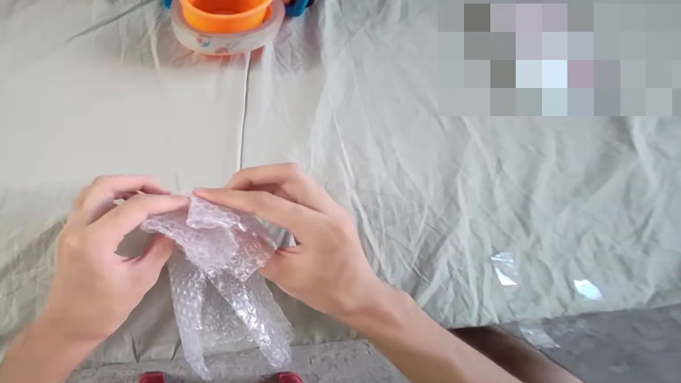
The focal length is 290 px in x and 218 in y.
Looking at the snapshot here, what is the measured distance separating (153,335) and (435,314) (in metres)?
0.239

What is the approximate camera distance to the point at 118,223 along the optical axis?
12.3cm

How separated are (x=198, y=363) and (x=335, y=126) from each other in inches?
11.30

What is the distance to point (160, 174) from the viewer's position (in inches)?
8.88

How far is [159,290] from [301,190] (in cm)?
15.2

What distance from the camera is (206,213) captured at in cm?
15.8

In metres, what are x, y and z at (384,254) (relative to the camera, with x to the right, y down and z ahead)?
(0.036, 0.074, 0.305)

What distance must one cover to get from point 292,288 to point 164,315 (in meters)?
0.113

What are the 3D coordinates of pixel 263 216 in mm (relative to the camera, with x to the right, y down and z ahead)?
(-38, 18, 171)

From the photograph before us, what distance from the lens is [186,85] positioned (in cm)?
26.2

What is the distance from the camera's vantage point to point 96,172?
0.197 m

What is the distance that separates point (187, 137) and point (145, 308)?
0.675 ft

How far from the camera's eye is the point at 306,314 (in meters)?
0.252

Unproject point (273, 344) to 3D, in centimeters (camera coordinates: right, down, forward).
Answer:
(-3.4, 13.3, 18.7)

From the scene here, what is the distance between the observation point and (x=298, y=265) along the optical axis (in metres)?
0.183

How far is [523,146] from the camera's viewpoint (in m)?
0.404

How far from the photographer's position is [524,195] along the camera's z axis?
1.266 ft

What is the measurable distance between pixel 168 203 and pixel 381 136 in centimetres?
23.6
